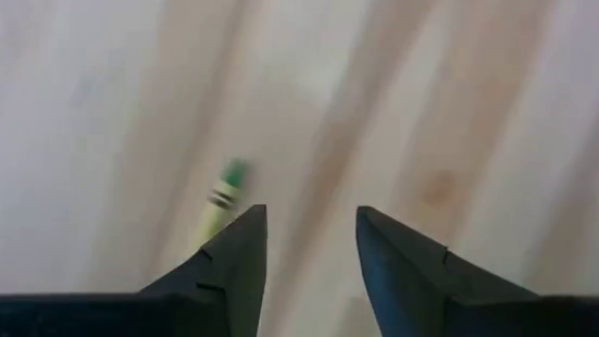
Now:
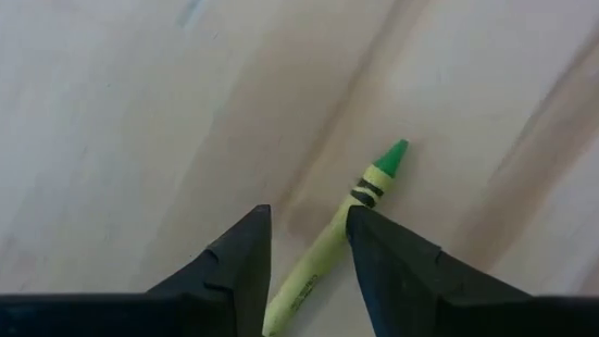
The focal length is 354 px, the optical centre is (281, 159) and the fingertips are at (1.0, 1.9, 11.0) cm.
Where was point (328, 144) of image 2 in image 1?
[190, 171]
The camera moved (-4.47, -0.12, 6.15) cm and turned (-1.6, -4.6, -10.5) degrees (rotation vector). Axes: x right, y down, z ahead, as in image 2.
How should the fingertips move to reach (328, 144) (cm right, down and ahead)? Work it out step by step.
Match in image 1: (190, 171)
Lens distortion: small
Without the rotation = (190, 171) rotated by (1.6, 4.6, 10.5) degrees = (220, 147)
Parallax in x = 220 − 328 = -108 px
Pixels from centre = 220 − 281 = -61 px
Depth = (focal length × move right − pixels from centre × move ahead) / parallax = (354 × (-4.47) − (-61) × 6.15) / (-108) = (-1582.38 − (-375.15)) / (-108) = -1207.23 / (-108) = 11.2 cm
Right of the camera = (x − centre x) × depth / focal length = (328 − 281) × 11.2 / 354 = 1.5 cm
Down from the camera = (y − centre y) × depth / focal length = (144 − 159) × 11.2 / 354 = -0.5 cm
Offset = (right, down, depth) − fingertips = (1.5, -0.5, 11.2) − (1.0, 1.9, 11.0) = (0.5, -2.4, 0.2) cm
Between the fingers? no
